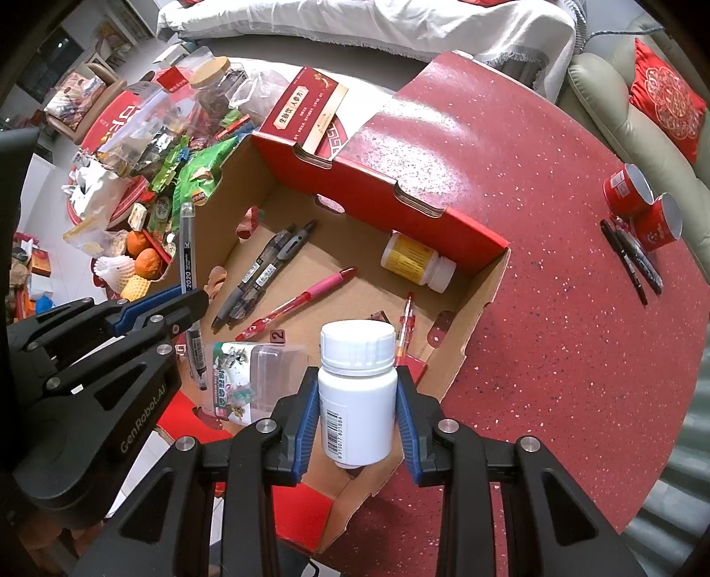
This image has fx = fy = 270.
What is the distance between the open red cardboard box at pixel (381, 195) and the grey pen at pixel (187, 248), measured point to point?
approx. 5.8 inches
Guess how far the white bottle at pixel (357, 391) is from the lens.
approx. 3.7 inches
between the yellow-label pill bottle at pixel (417, 262) and the point at (159, 237) which is further from camera
the point at (159, 237)
How far does the camera sit from the grey pen at pixel (187, 248)?
approx. 5.1 inches
Distance of the open red cardboard box at pixel (381, 195) from the lens?
approx. 8.0 inches
